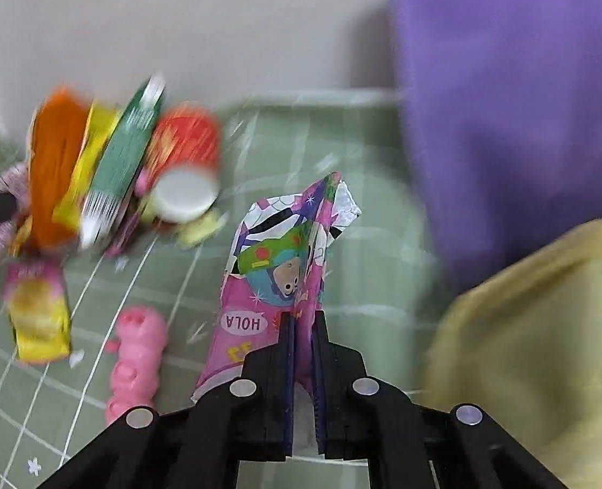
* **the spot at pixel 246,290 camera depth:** 12.8cm.
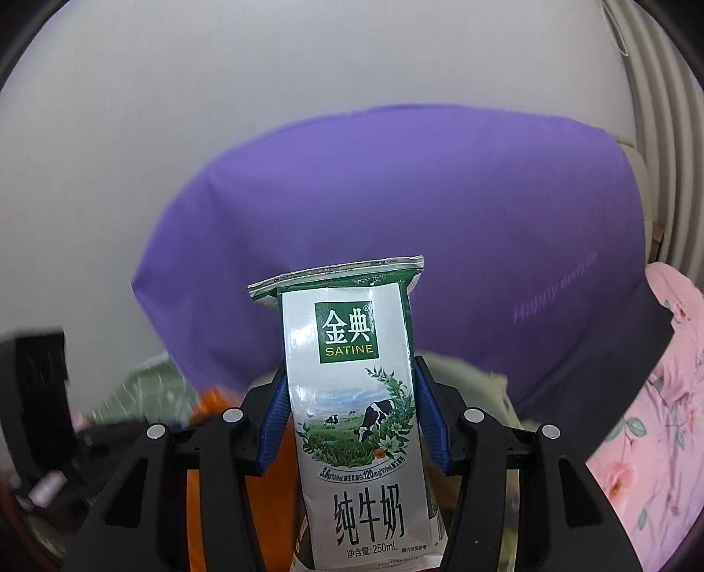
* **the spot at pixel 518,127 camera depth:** 27.7cm.
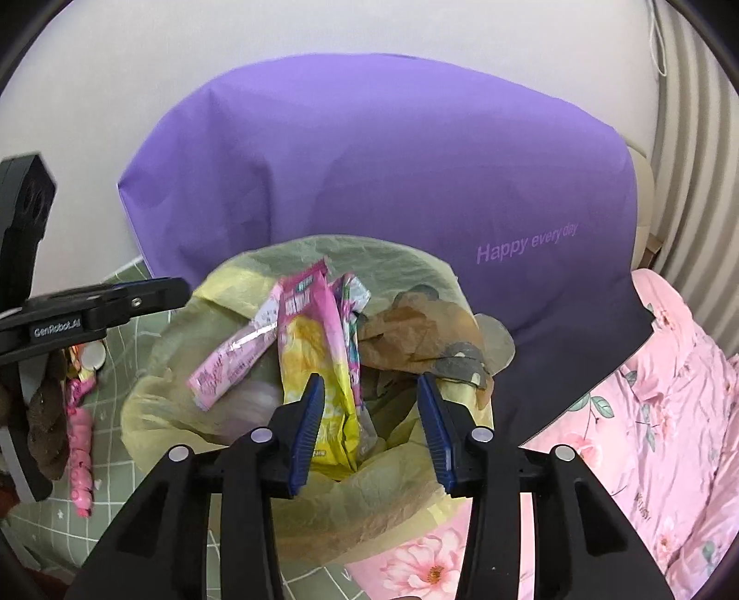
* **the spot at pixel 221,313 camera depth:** 19.4cm.
